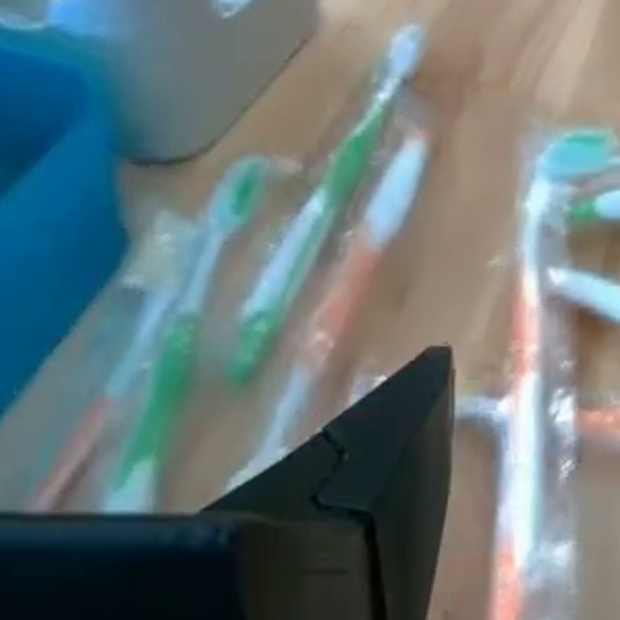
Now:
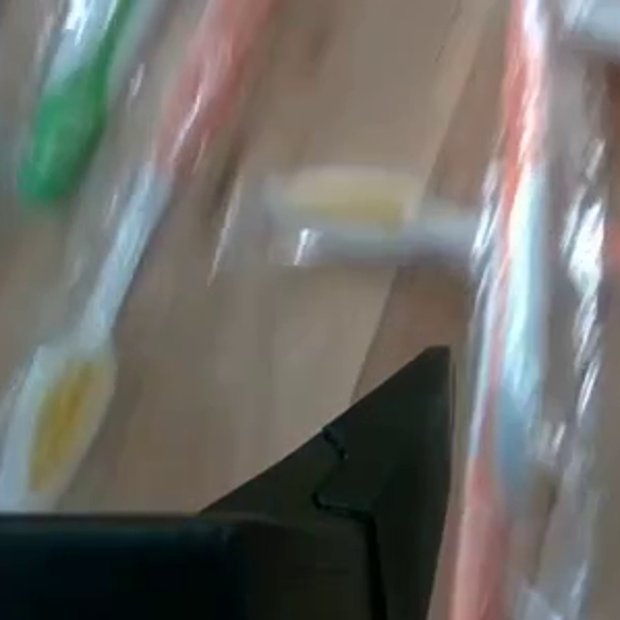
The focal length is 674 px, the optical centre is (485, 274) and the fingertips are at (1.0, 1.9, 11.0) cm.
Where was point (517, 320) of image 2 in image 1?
[524, 461]
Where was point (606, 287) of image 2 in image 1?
[579, 444]
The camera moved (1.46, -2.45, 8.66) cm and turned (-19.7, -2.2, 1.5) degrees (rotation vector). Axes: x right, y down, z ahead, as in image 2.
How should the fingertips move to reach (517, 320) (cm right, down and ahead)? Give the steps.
Match in image 1: (524, 461)
Lens distortion: small
Corrected for the turn = (524, 461) rotated by (19.7, 2.2, -1.5) degrees = (550, 223)
Disparity in y = 223 − 320 = -97 px
Pixels from centre = 223 − 274 = -51 px
Depth = (focal length × move down − pixels from centre × move ahead) ÷ disparity = (674 × (-2.45) − (-51) × 8.66) ÷ (-97) = (-1651.3 − (-441.66)) ÷ (-97) = -1209.64 ÷ (-97) = 12.5 cm
Right of the camera = (x − centre x) × depth ÷ focal length = (517 − 485) × 12.5 ÷ 674 = 0.6 cm
Down from the camera = (y − centre y) × depth ÷ focal length = (320 − 274) × 12.5 ÷ 674 = 0.9 cm
From the fingertips = (right, down, depth) − fingertips = (0.6, 0.9, 12.5) − (1.0, 1.9, 11.0) = (-0.4, -1.0, 1.5) cm
Between the fingers? no
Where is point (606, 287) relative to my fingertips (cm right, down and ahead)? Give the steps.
Match in image 1: (579, 444)
Lens distortion: small
Corrected for the turn = (579, 444) rotated by (19.7, 2.2, -1.5) degrees = (604, 206)
Disparity in y = 206 − 287 = -81 px
Pixels from centre = 206 − 274 = -68 px
Depth = (focal length × move down − pixels from centre × move ahead) ÷ disparity = (674 × (-2.45) − (-68) × 8.66) ÷ (-81) = (-1651.3 − (-588.88)) ÷ (-81) = -1062.42 ÷ (-81) = 13.1 cm
Right of the camera = (x − centre x) × depth ÷ focal length = (606 − 485) × 13.1 ÷ 674 = 2.4 cm
Down from the camera = (y − centre y) × depth ÷ focal length = (287 − 274) × 13.1 ÷ 674 = 0.3 cm
From the fingertips = (right, down, depth) − fingertips = (2.4, 0.3, 13.1) − (1.0, 1.9, 11.0) = (1.4, -1.6, 2.1) cm
Between the fingers? no
